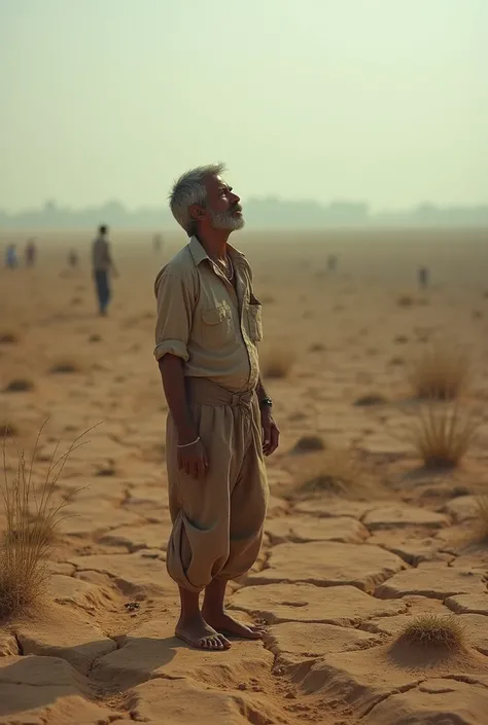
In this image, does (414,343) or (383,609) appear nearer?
(383,609)

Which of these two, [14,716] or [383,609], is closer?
[14,716]

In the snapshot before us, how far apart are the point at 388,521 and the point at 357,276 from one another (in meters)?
31.1

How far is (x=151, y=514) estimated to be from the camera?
21.7ft

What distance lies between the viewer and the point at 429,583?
5188 millimetres

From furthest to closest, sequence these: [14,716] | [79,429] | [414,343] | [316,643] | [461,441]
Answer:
[414,343], [79,429], [461,441], [316,643], [14,716]

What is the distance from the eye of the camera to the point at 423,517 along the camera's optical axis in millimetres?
6457

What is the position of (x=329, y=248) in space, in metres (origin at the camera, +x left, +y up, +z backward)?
(-6.25, 8.31, -79.56)

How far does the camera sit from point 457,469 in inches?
298

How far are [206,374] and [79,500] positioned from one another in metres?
3.05

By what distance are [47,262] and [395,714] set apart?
51724 millimetres

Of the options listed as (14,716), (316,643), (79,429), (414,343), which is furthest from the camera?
(414,343)

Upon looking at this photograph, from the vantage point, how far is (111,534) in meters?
6.17

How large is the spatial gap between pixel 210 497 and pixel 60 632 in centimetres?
92

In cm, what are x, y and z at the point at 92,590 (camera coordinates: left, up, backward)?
(70, -105, -503)

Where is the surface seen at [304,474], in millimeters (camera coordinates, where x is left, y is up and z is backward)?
(-406, -757, -7383)

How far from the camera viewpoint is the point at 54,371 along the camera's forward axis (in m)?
12.5

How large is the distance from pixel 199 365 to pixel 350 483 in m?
3.30

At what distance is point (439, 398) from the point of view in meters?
10.2

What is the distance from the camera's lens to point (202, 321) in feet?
13.2

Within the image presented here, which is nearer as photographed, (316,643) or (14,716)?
(14,716)

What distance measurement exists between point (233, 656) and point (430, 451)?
379 centimetres

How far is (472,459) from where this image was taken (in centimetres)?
789
